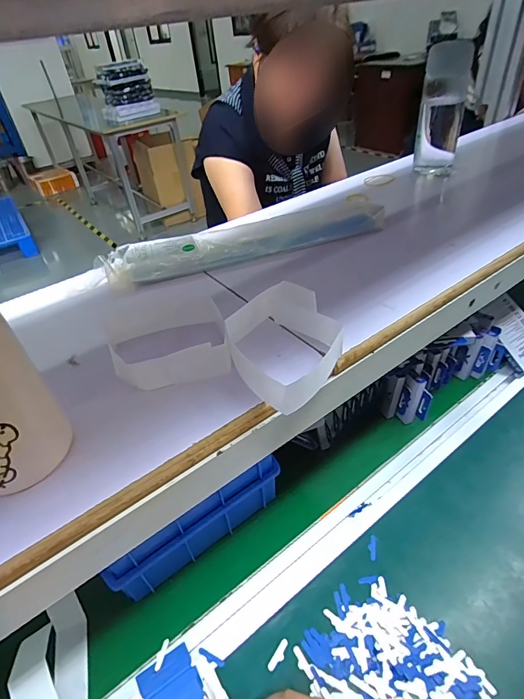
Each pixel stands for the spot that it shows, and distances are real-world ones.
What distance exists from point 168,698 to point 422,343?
14.87 inches

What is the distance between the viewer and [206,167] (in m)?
0.900

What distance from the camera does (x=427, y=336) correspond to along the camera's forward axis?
14.73 inches

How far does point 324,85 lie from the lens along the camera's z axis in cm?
83.9

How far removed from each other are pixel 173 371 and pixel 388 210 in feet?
1.453

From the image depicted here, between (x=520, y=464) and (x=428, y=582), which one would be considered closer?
(x=428, y=582)

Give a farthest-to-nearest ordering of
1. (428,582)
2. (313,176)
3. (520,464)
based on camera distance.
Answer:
1. (313,176)
2. (520,464)
3. (428,582)

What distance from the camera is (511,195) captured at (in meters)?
0.871

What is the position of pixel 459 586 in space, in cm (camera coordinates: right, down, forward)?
(19.4, 23.4, 38.6)

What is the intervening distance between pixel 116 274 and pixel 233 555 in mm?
342

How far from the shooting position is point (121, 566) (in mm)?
356

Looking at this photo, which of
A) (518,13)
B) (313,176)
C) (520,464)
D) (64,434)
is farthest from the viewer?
(313,176)

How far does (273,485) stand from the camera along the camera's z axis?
0.455m

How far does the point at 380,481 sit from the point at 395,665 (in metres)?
0.182

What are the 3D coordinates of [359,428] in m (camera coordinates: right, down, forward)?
(0.132, 0.107, 0.529)

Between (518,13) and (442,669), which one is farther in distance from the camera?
(518,13)

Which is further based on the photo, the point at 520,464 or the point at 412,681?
the point at 520,464

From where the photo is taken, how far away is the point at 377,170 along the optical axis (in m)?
0.646

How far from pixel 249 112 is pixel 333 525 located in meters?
0.868

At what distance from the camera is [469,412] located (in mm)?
547

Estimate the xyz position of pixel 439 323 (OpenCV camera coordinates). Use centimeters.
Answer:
(17.2, -2.5, 38.1)

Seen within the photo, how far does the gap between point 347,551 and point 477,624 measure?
0.128 meters

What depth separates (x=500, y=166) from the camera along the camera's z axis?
0.871m
